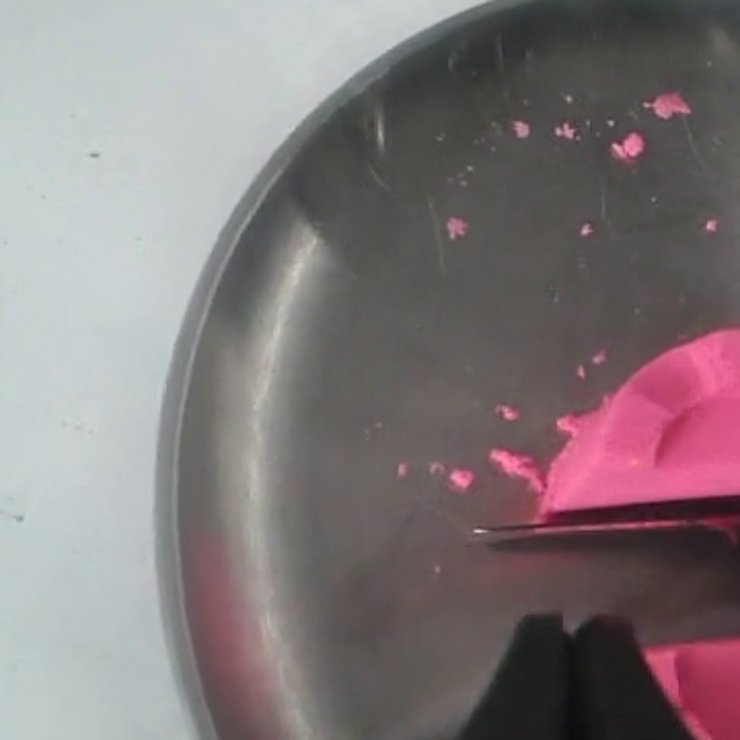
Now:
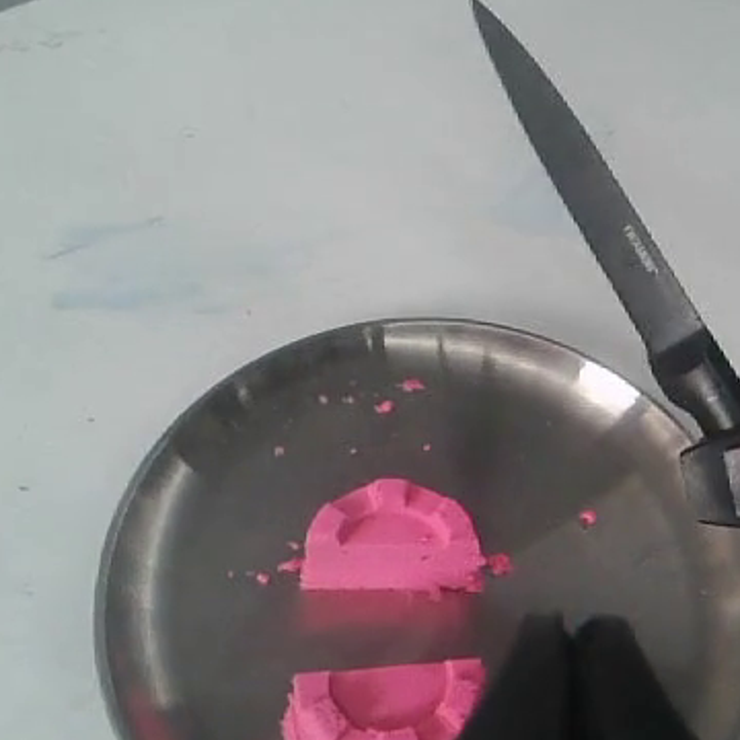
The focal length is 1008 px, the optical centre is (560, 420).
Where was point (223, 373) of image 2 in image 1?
[342, 67]
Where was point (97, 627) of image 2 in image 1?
[167, 594]
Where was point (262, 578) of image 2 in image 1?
[460, 478]
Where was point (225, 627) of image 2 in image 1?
[407, 580]
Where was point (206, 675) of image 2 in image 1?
[385, 678]
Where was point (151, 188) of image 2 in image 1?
out of view
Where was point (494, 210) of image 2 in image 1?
out of view
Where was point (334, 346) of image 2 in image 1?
[539, 25]
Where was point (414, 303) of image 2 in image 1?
out of view
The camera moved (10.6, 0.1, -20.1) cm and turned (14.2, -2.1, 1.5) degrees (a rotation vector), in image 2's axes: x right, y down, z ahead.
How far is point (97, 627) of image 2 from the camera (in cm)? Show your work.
In image 1: (167, 594)
Lens distortion: small
With the camera's turn undone = (167, 594) rotated by (-14.2, 2.1, -1.5) degrees = (188, 875)
Shift in y = 875 − 627 = 248 px
Pixels from centre = 875 − 420 = 455 px
Depth = (focal length × move down − pixels from centre × move ahead) / shift = (1008 × 0.1 − 455 × (-20.1)) / 248 = (100.8 − (-9145.5)) / 248 = 9246.3 / 248 = 37.3 cm
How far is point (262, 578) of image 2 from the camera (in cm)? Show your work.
In image 1: (460, 478)
Lens distortion: small
With the camera's turn undone = (460, 478) rotated by (-14.2, 2.1, -1.5) degrees = (499, 739)
Shift in x = 499 − 262 = 237 px
Pixels from centre = 499 − 560 = -61 px
Depth = (focal length × move right − pixels from centre × move ahead) / shift = (1008 × 10.6 − (-61) × (-20.1)) / 237 = (10684.8 − 1226.1) / 237 = 9458.7 / 237 = 39.9 cm
